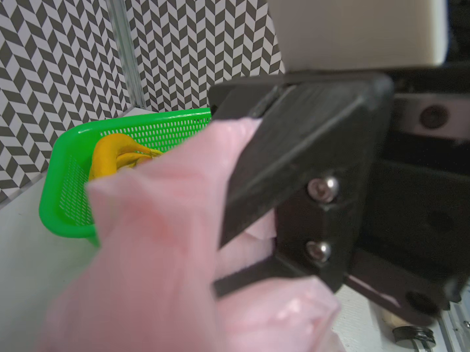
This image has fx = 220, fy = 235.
sideways offset of the green basket seen at column 160, row 130 from fingertips: Left by 14 cm.
the green basket seen at column 160, row 130 offset from the jaw tips along pointing direction: 42 cm.
